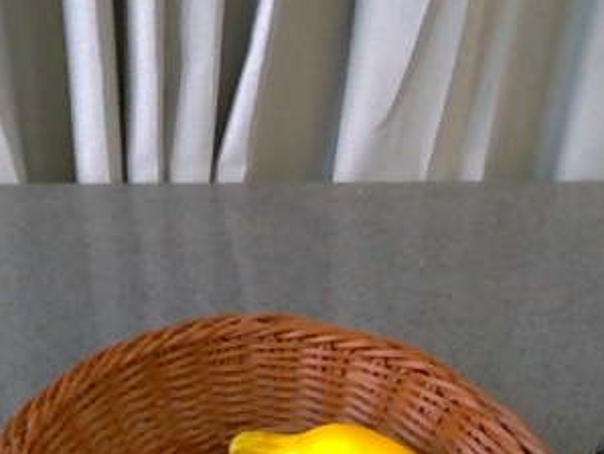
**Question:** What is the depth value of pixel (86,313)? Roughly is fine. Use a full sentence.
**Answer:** Pixel (86,313) appears at a camera distance of 511 mm.

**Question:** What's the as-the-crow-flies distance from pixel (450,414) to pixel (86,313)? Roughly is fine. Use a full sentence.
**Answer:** The real-world distance between pixel (450,414) and pixel (86,313) is approximately 252 mm.

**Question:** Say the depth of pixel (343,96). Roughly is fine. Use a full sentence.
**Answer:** Along the camera's viewing axis, pixel (343,96) is 668 mm out.

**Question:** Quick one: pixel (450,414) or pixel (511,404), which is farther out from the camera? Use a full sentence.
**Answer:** Of pixel (511,404) and pixel (450,414), the one farther from the camera is pixel (511,404).

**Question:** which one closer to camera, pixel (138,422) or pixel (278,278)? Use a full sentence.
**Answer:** Weighing pixel (138,422) against pixel (278,278) for camera distance, the nearer is pixel (138,422).

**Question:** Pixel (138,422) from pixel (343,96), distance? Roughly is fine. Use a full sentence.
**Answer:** Going straight from pixel (138,422) to pixel (343,96) covers 368 mm.

